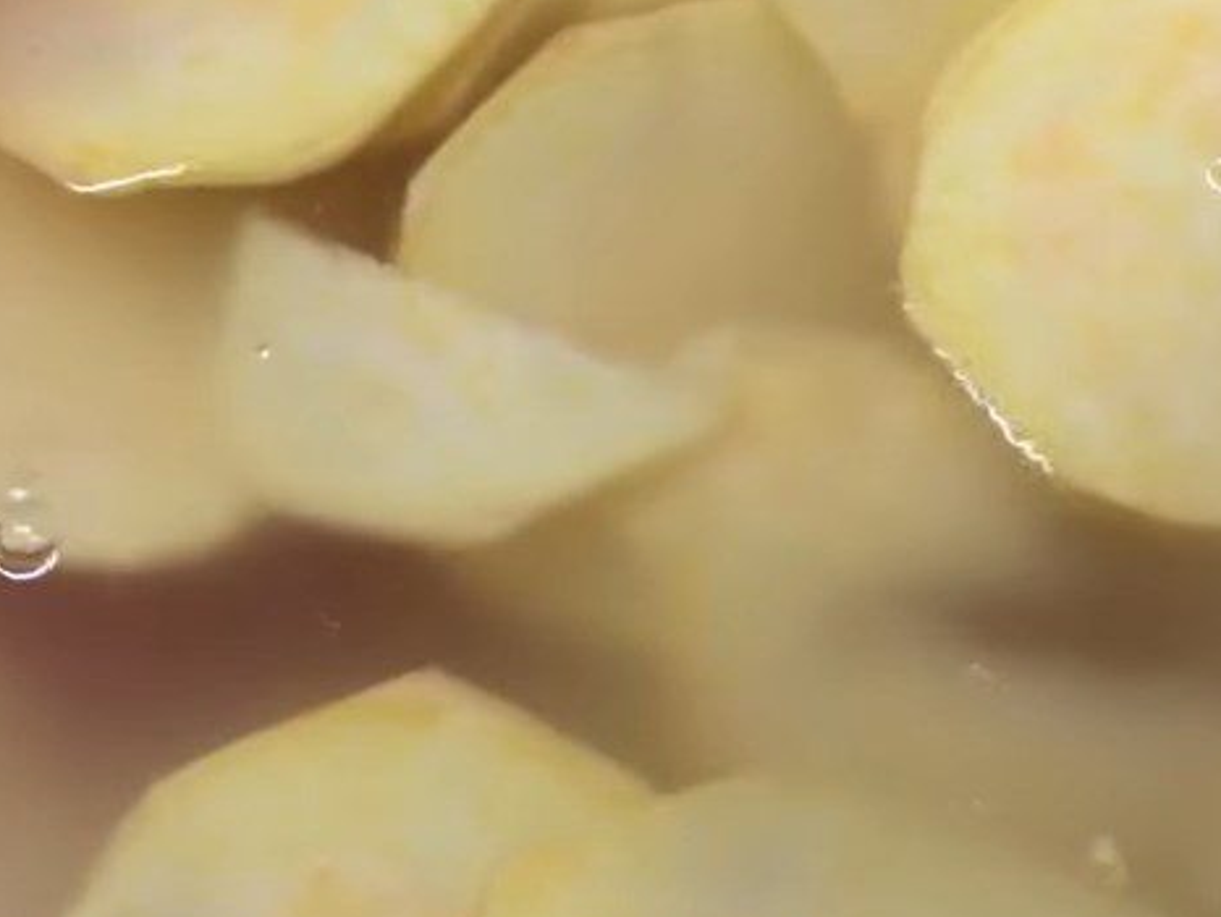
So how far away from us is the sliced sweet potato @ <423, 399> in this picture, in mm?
The sliced sweet potato @ <423, 399> sits about 322 mm away.

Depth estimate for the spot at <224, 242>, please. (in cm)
I'd say 33.2 cm.

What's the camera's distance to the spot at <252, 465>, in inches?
Roughly 12.9 in from the viewpoint.

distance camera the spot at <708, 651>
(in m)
I'd estimate 0.317 m.

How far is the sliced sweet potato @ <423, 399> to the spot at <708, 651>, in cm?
Roughly 2.9 cm in a straight line.

